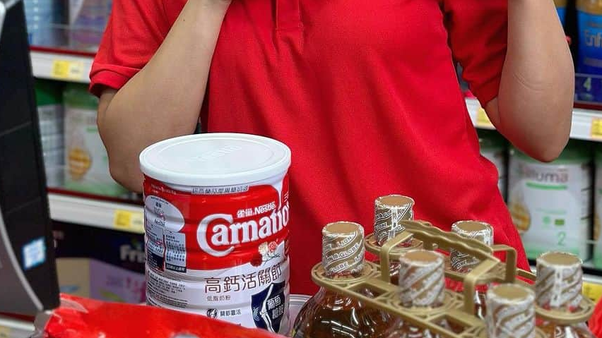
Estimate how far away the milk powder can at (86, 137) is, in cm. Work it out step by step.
Edges: (68, 85), (106, 198)
Physical span ≈ 35.2 cm
Span in the image = √((106 − 68)² + (198 − 85)²) = 119 px
Focal length ≈ 1060 px
Depth = focal length × physical span ÷ span in the image = 1060 × 35.2 ÷ 119 = 313.5 cm
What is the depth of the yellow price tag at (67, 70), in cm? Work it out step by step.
Edges: (51, 69), (87, 72)
Physical span ≈ 10.4 cm
Span in the image = √((87 − 51)² + (72 − 69)²) = 36 px
Depth = focal length × physical span ÷ span in the image = 1060 × 10.4 ÷ 36 = 306.2 cm
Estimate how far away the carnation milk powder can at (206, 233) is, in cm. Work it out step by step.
Edges: (215, 133), (215, 319)
Physical span ≈ 15.9 cm
Span in the image = 319 − 133 = 186 px
Depth = focal length × physical span ÷ span in the image = 1060 × 15.9 ÷ 186 = 90.6 cm
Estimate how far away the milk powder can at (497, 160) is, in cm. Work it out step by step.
Edges: (478, 132), (506, 191)
Physical span ≈ 16.5 cm
Span in the image = √((506 − 478)² + (191 − 132)²) = 65 px
Depth = focal length × physical span ÷ span in the image = 1060 × 16.5 ÷ 65 = 269.1 cm
